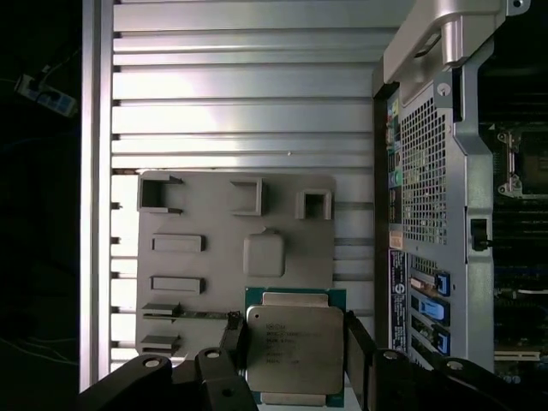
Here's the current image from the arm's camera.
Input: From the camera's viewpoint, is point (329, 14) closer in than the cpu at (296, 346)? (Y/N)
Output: N
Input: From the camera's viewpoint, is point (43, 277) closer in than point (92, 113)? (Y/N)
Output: N
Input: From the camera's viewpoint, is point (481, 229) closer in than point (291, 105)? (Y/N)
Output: Y
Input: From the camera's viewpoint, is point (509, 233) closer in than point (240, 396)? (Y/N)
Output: N
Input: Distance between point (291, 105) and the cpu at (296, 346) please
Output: Just about 29.3 cm.
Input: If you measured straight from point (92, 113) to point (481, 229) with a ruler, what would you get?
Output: My estimate is 40.5 cm.
